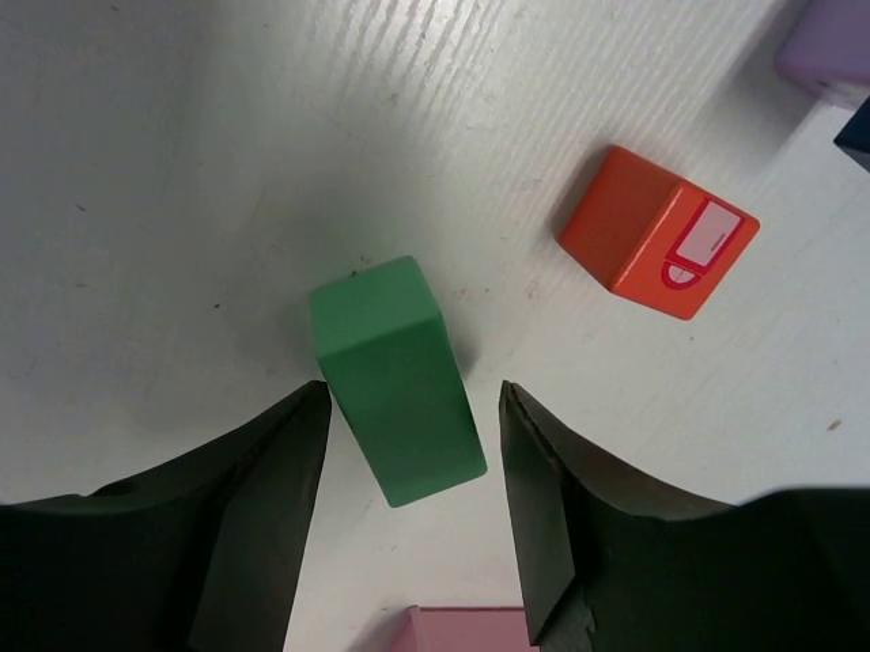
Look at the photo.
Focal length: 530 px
Splitting the image with a vertical line between the lilac block at (825, 55) and the green block at (385, 353), is the lilac block at (825, 55) in the right or left part?

right

If the lilac block at (825, 55) slid into the green block at (385, 353), which way would the green block at (385, 353) get knocked from the camera's view, left or right?

left

Reading the picture upward from its lower edge, which comes last, the lilac block at (825, 55) or the green block at (385, 353)?

the lilac block

